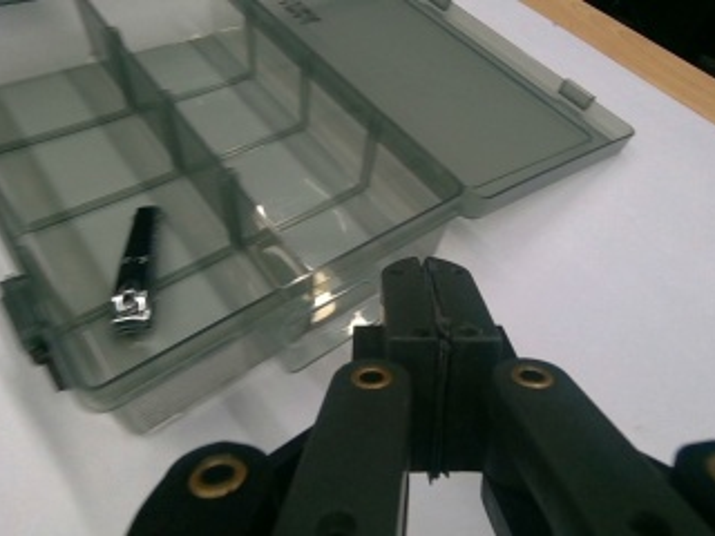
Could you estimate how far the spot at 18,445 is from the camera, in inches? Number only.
5.8
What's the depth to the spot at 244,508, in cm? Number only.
5.2
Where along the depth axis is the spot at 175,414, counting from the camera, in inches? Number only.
6.0
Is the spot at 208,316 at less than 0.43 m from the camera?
yes
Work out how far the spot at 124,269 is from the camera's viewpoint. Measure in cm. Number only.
17.2
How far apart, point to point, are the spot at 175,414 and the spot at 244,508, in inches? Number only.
4.4
